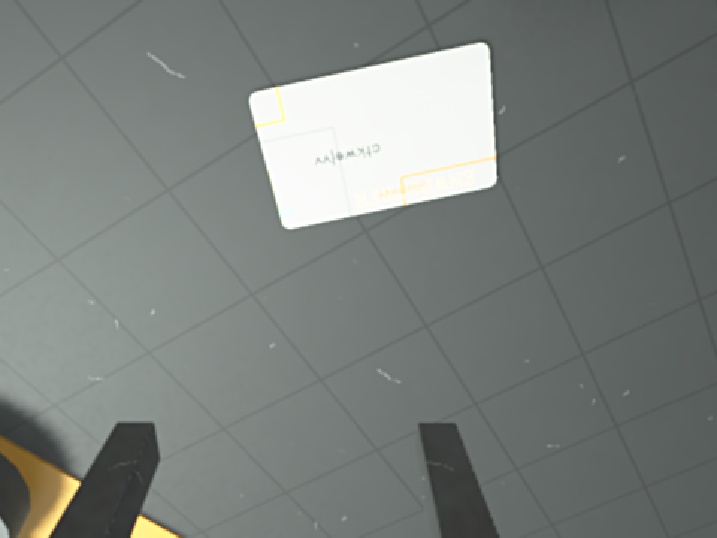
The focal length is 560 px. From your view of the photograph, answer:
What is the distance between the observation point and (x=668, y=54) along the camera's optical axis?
205 mm

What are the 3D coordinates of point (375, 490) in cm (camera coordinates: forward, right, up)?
(30.3, 0.9, -12.1)

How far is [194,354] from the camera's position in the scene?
0.249m

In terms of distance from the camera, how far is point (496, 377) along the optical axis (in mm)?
272

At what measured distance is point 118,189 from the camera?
20.8 cm

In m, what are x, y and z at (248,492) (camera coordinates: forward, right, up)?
(0.295, -0.059, -0.119)

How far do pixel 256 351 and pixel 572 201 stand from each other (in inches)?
5.90

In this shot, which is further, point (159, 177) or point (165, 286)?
point (165, 286)

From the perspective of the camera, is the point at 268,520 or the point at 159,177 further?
the point at 268,520

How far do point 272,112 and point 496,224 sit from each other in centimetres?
10.1

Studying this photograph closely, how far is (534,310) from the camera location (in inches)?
10.03

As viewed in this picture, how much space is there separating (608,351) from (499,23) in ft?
0.531

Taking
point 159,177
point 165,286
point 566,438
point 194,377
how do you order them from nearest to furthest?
1. point 159,177
2. point 165,286
3. point 194,377
4. point 566,438

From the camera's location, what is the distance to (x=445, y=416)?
28.1cm

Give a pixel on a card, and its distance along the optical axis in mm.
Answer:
(380, 135), 208 mm

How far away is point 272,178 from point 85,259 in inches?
3.30

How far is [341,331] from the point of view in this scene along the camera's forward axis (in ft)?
0.820

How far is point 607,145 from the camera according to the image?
220 millimetres
